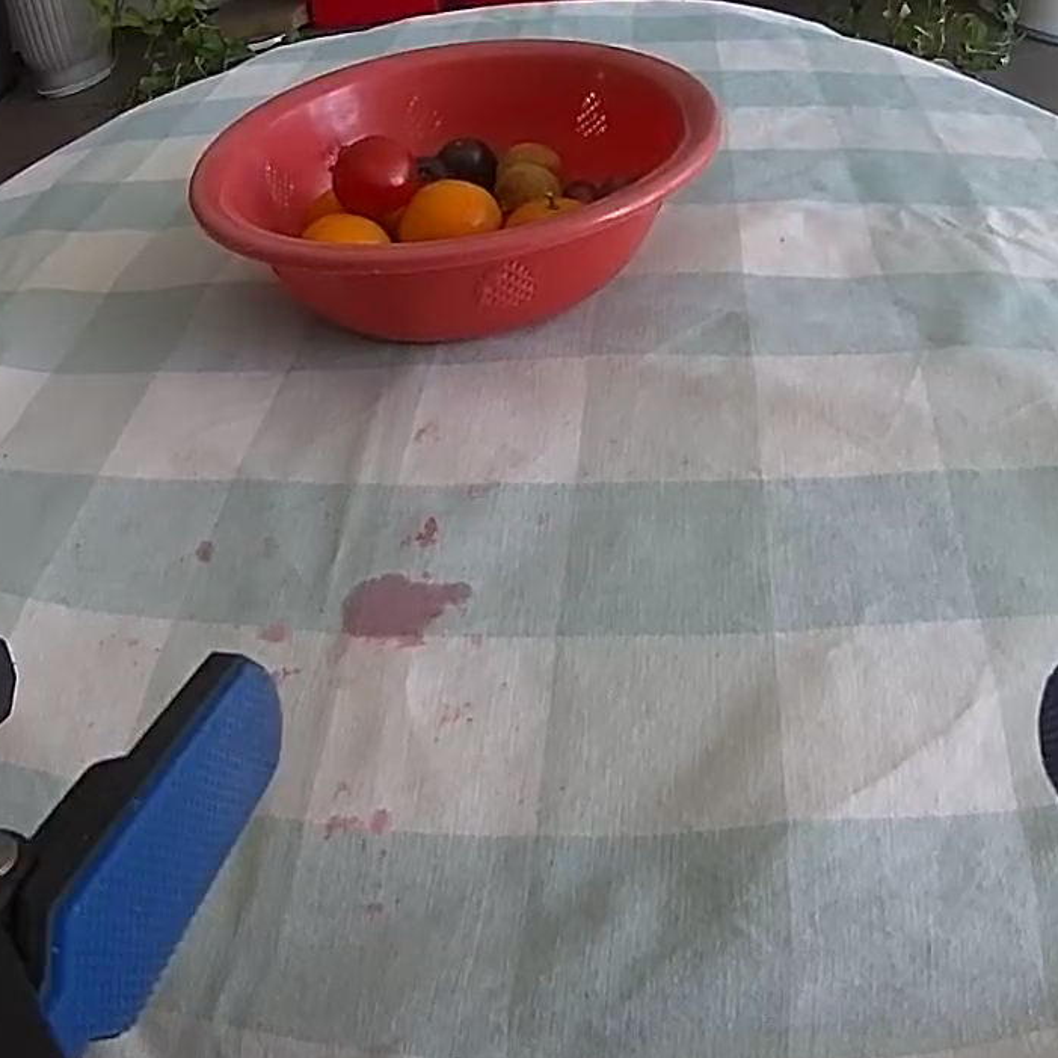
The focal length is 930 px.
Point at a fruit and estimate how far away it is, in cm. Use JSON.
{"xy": [447, 210], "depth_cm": 31.8}
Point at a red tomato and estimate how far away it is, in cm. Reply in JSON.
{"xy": [372, 168], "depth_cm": 31.3}
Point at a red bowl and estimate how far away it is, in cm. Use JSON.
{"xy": [624, 113], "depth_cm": 37.2}
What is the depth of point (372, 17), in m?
2.06
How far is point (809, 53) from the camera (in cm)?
52.5
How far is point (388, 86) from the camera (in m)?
0.38
